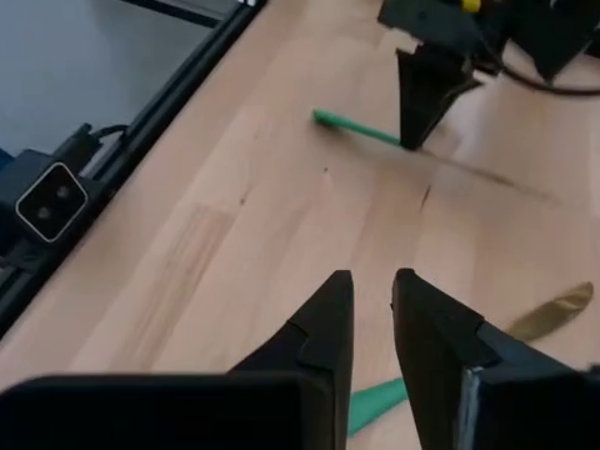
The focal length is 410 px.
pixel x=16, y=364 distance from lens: 26.0 cm
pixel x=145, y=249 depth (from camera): 30.5 cm
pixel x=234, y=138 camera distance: 36.5 cm
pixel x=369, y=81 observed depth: 41.3 cm
